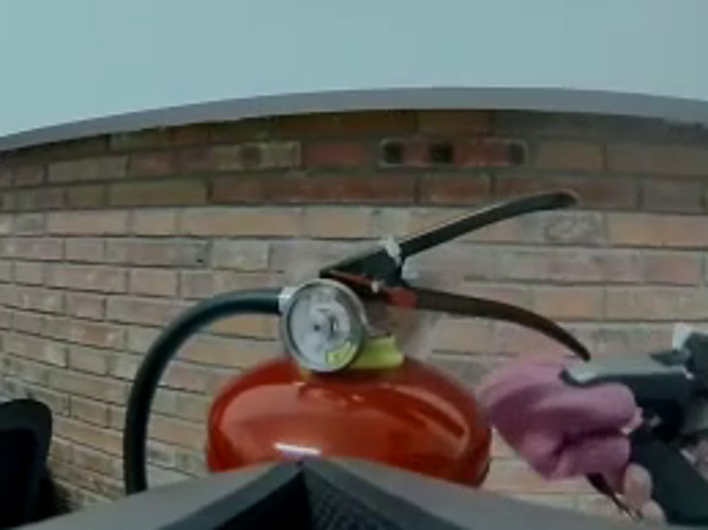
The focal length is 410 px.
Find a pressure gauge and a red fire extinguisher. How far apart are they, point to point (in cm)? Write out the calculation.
Pressure gauge: at (321, 315), depth ≈ 15.8 cm
Red fire extinguisher: at (345, 397), depth ≈ 15.1 cm
Difference across the image ≈ 3.2 cm
Depth difference = 15.8 - 15.1 = 0.7 cm
Straight-line distance = sqrt(difference across the image^2 + depth difference^2) = sqrt(3.2^2 + 0.7^2) = 3.3 cm
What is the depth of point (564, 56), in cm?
44.4
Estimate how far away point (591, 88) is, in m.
0.438
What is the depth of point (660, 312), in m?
0.530
